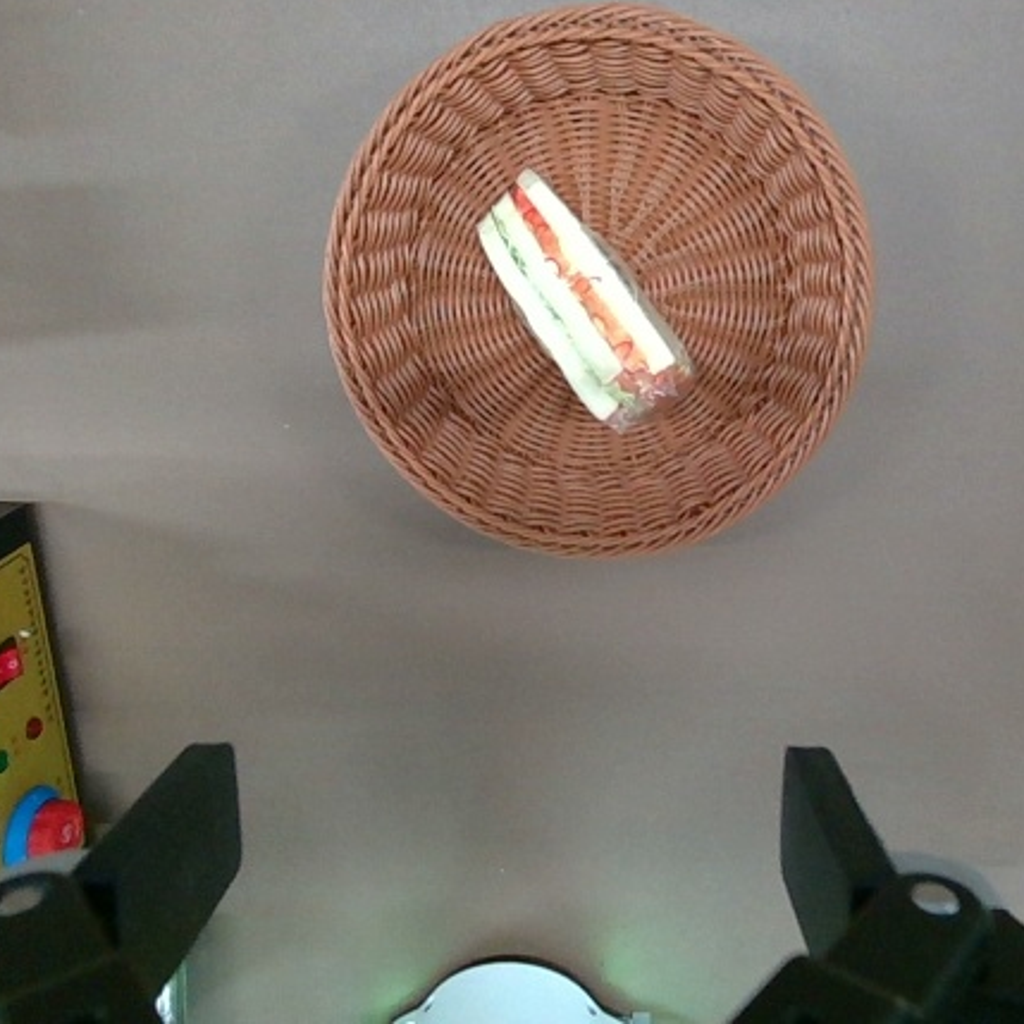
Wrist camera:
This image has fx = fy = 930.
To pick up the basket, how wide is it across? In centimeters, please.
around 29.2 cm
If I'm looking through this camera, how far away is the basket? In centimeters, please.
around 51.1 cm
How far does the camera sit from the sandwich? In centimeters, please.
around 45.2 cm
